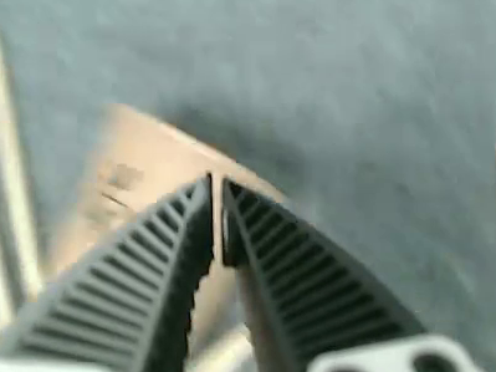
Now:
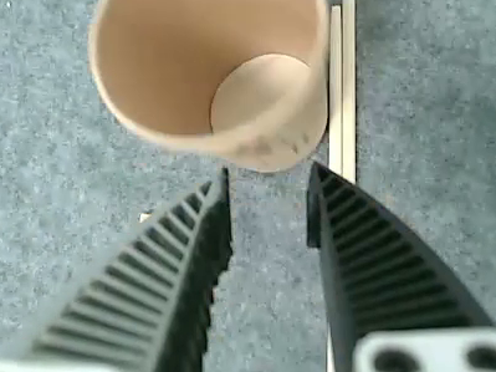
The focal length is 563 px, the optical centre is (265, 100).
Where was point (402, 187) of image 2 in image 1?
hidden
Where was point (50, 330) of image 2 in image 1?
on the gripper
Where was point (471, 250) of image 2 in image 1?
hidden
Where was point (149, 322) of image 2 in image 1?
on the gripper
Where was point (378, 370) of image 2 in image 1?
on the gripper
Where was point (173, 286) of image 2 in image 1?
on the gripper
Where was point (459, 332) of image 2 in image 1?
on the gripper
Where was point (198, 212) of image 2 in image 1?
on the gripper
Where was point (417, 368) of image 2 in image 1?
on the gripper
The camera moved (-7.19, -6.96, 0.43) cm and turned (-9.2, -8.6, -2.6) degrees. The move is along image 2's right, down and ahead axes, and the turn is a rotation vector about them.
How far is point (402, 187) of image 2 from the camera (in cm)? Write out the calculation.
Same point in image 1: hidden, so can't triangulate
Estimated depth ≈ 26.5 cm
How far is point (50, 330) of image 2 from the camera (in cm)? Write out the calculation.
Same point in image 1: it moves with the camera, so can't triangulate
Estimated depth ≈ 8.5 cm
